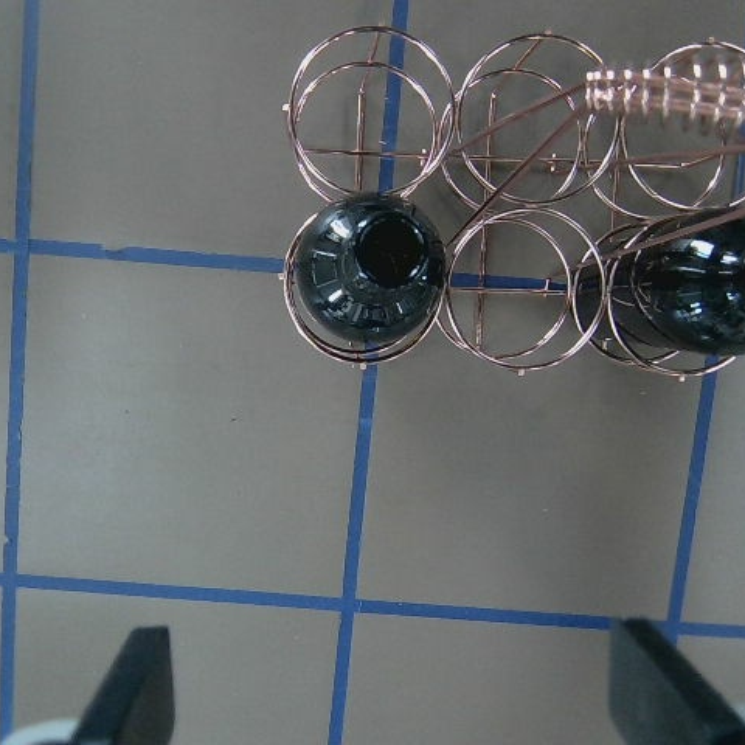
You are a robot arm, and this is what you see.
**Question:** up/down in my cam frame to face the bottle at (x=371, y=256)
**Answer:** Up

**Question:** I need the approach-axis distance from the fingertips to the bottle at (x=371, y=256).
**Answer:** 0.088 m

